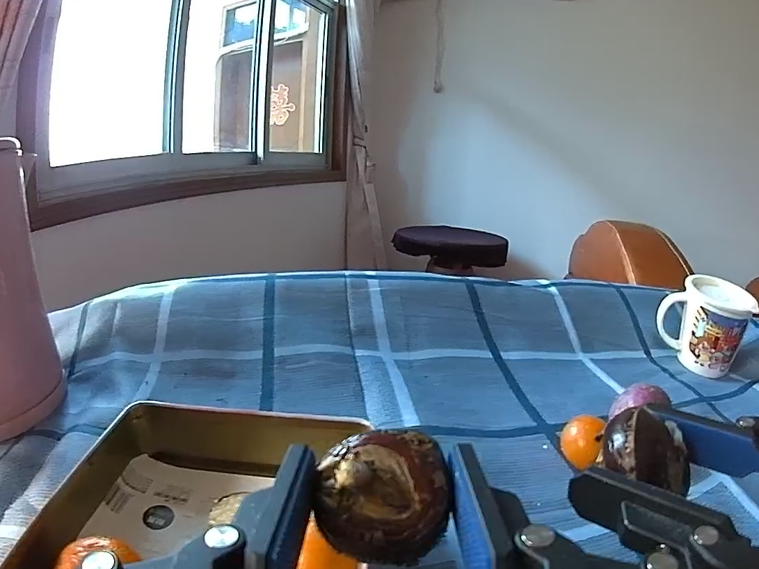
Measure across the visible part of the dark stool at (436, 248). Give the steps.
Actual size: about 57.7 cm
Opposite edges: (393, 243), (506, 257)
Size in pixels = sqrt((506 - 393)^2 + (257 - 243)^2) = 114 px
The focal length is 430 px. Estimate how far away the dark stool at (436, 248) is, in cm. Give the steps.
Depth = focal length * actual size / size in pixels = 430 * 57.7 / 114 = 217.6 cm
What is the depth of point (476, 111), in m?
2.18
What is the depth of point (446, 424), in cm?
29.2
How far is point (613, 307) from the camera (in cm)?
45.1
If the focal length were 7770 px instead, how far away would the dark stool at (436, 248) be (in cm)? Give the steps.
Depth = focal length * actual size / size in pixels = 7770 * 57.7 / 114 = 3932.7 cm
